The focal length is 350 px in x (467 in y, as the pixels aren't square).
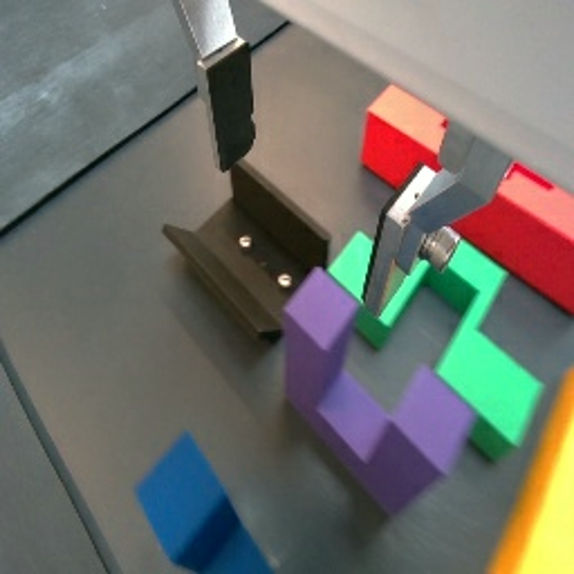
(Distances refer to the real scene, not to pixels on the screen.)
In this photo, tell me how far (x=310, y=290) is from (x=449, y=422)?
0.087m

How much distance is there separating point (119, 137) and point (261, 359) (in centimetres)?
27.0

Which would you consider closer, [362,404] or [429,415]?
[429,415]

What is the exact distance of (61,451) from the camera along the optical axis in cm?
26.2

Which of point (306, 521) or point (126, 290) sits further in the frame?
point (126, 290)

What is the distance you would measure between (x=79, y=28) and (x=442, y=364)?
1.473 feet

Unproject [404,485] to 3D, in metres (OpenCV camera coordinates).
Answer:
(0.070, 0.084, 0.195)

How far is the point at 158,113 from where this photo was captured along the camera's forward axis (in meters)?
0.426

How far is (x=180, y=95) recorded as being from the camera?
44.0 cm

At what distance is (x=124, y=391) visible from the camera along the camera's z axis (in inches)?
11.10

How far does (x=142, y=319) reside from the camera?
310 millimetres

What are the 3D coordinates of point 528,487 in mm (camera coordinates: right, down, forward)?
(169, 103, 237)

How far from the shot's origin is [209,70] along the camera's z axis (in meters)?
0.131

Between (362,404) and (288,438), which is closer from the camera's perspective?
(362,404)

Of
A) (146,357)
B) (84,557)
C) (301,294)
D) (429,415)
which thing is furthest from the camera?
(146,357)

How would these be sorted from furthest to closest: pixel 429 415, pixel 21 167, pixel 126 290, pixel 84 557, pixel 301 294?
pixel 21 167, pixel 126 290, pixel 84 557, pixel 301 294, pixel 429 415

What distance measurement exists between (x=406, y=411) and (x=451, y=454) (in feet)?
0.077

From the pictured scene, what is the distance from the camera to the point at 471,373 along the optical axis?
0.825ft

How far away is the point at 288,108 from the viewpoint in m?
0.436

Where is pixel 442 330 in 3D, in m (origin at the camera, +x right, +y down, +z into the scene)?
(0.140, 0.028, 0.300)

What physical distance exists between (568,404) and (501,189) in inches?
5.37

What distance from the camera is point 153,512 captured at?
152 mm

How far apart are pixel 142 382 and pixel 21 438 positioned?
0.283ft
